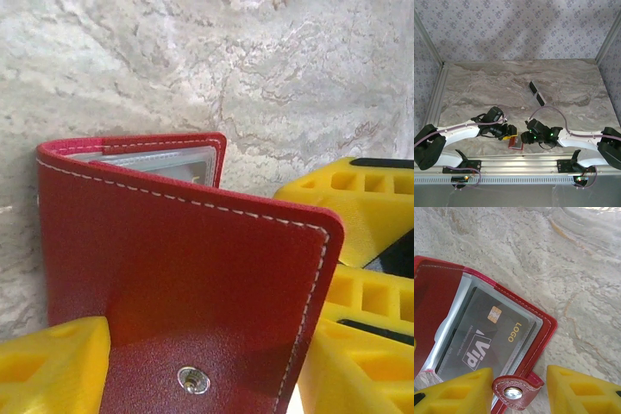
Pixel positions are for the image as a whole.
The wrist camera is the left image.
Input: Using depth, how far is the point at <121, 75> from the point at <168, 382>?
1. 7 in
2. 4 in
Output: 2. 4 in
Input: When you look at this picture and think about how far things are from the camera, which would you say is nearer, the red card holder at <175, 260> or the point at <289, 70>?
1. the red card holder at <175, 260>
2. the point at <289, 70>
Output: 1. the red card holder at <175, 260>
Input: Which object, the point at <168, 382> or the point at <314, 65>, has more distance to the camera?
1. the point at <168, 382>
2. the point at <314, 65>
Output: 2. the point at <314, 65>
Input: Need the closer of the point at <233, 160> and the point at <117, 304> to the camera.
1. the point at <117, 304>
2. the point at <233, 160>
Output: 1. the point at <117, 304>
